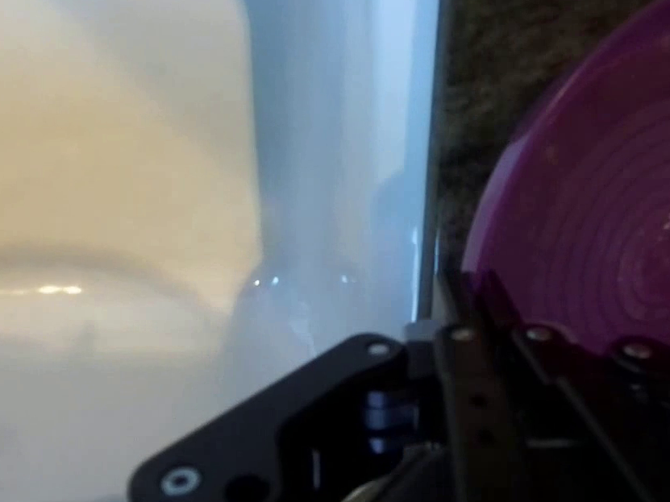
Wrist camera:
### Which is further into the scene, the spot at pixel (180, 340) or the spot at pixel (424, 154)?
The spot at pixel (180, 340).

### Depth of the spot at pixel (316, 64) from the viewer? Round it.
39 centimeters.

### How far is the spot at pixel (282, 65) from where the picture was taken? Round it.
41 centimeters.

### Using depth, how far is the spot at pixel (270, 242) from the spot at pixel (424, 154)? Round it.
25 centimeters.

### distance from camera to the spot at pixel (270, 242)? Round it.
46 centimeters.

